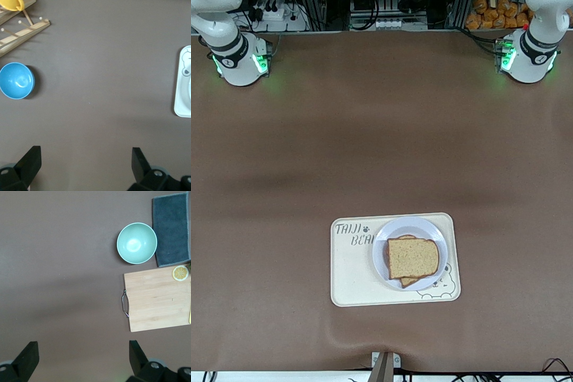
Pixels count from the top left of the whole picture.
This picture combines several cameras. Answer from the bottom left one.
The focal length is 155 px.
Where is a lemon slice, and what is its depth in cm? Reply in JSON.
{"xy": [180, 273], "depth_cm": 56.2}
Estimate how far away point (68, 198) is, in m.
0.533
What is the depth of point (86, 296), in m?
0.599
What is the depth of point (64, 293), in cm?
59.9
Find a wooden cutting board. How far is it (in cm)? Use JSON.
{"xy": [157, 300], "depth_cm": 58.7}
